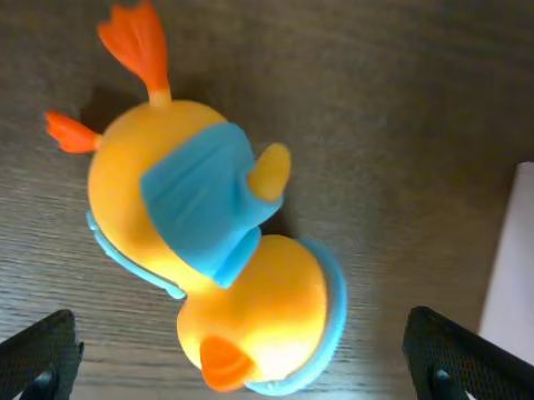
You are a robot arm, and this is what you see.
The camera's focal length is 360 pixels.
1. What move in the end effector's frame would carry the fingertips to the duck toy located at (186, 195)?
1.4 centimeters to the left, 3.3 centimeters up, 1.2 centimeters forward
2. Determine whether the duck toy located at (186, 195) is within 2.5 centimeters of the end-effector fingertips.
No
